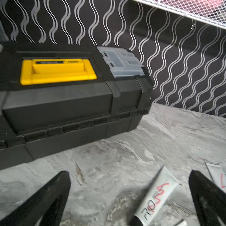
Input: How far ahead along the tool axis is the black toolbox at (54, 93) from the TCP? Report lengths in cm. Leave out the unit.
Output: 13.3
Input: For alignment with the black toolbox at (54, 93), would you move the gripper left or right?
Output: left
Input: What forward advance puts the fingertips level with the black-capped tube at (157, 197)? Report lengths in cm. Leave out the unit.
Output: 10.9
